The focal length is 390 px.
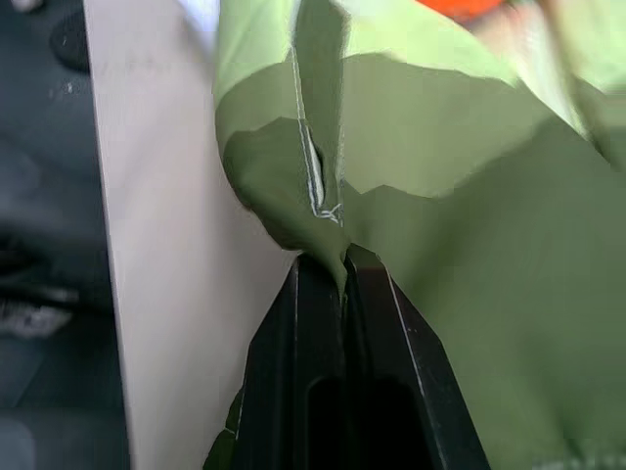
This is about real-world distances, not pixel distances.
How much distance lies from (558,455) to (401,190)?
0.070 meters

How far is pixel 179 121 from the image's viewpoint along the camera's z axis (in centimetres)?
20.0

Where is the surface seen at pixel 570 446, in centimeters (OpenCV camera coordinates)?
(5.2, 4.2, 7.6)

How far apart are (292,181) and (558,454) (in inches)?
3.13

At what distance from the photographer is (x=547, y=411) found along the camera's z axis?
0.257ft

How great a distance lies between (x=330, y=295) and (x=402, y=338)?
1.4 cm

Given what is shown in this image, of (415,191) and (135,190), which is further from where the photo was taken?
(135,190)

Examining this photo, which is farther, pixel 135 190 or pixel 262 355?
pixel 135 190

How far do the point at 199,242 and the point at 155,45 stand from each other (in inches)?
5.51

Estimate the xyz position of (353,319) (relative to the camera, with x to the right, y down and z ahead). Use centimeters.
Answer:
(0.8, 1.5, 6.8)

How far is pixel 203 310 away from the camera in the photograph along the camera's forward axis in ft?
0.492

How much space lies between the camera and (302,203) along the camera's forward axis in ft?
0.288

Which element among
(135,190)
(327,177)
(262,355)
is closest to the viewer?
(262,355)

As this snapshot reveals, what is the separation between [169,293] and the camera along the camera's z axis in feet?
0.512

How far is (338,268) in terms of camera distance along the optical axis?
0.076m

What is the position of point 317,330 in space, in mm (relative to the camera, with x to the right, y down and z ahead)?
(2, 16, 63)

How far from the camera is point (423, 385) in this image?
0.059 metres

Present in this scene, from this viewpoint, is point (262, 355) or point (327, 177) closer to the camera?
point (262, 355)

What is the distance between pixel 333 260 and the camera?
0.078 meters

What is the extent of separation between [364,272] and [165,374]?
102 millimetres

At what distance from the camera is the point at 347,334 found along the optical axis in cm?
6.9

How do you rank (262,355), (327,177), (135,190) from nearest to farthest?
(262,355) < (327,177) < (135,190)
